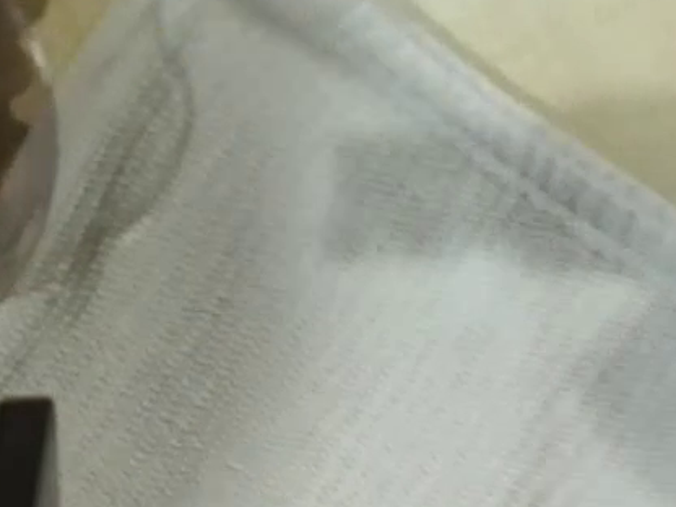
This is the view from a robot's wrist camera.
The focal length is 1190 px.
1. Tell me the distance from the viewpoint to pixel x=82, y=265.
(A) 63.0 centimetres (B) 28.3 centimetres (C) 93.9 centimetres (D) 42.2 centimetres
(B)
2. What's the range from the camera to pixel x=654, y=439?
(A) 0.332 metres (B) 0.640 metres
(A)
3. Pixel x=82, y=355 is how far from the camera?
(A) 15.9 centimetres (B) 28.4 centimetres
(B)
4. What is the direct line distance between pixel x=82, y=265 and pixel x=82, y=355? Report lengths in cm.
2.2 centimetres
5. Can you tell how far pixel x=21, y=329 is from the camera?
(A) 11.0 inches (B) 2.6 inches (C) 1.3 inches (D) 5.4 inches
(A)
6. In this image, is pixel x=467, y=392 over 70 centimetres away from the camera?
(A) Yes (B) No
(B)
